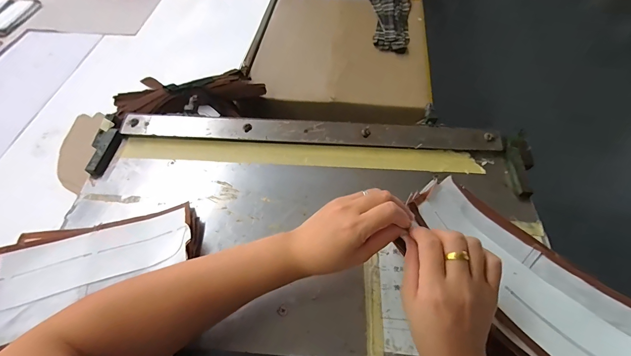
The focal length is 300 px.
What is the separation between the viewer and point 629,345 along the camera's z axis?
25.5cm

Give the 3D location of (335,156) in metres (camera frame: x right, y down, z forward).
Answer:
(0.030, -0.033, 0.452)

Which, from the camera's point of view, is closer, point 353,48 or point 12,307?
point 12,307

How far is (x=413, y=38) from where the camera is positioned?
835 millimetres

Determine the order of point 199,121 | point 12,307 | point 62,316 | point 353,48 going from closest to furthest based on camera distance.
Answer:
1. point 62,316
2. point 12,307
3. point 199,121
4. point 353,48

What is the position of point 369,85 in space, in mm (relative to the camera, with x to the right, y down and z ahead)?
(134, -230, 757)

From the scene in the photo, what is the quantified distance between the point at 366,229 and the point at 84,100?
0.913 metres

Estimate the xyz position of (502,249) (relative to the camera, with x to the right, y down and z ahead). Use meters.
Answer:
(0.200, 0.076, 0.326)

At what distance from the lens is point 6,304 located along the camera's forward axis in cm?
34.1

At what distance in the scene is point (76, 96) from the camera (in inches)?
31.94

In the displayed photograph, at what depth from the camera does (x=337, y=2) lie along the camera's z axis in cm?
95.3

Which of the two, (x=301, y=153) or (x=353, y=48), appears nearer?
(x=301, y=153)

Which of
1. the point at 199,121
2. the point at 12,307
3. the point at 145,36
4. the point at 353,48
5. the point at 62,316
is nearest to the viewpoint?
the point at 62,316

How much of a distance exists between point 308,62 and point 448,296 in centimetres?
69.7

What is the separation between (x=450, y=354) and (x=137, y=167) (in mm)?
464

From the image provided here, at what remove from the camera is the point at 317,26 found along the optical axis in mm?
890

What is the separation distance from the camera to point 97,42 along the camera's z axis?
872mm

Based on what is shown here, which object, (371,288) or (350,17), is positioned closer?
(371,288)

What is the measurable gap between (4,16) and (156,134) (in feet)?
3.142

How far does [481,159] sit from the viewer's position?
447 millimetres

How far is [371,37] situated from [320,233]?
2.387ft

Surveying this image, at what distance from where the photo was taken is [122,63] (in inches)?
34.45

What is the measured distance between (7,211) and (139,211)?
1.543 ft
